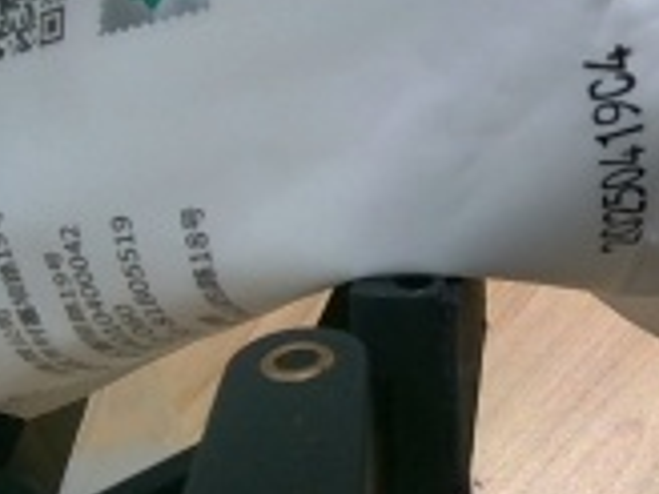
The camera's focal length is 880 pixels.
Measure how far pixel <98, 315> and the pouch near <343, 14> are from each other. Roughly is fine. Reply in plain English.

The distance is about 0.04 m.

how far pixel <106, 42> from pixel <620, 154>
Roughly is fine. Reply in plain English.

I get 0.04 m.

distance from camera to pixel <158, 439>? Roughly is fine. Reply in plain English.

It's 0.25 m away.

What's the z-distance of the pouch near <343, 14> from the camera? Roughly is fine. Reply in plain English.

It's 0.07 m away.

